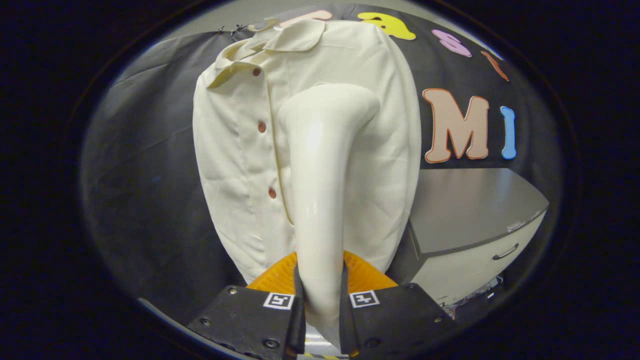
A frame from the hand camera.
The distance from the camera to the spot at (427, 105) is 40.8 cm.
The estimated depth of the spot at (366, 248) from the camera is 20.4 cm.
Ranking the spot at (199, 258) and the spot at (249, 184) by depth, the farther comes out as the spot at (199, 258).
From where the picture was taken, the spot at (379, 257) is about 20.1 cm away.
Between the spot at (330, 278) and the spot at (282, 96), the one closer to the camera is the spot at (330, 278).
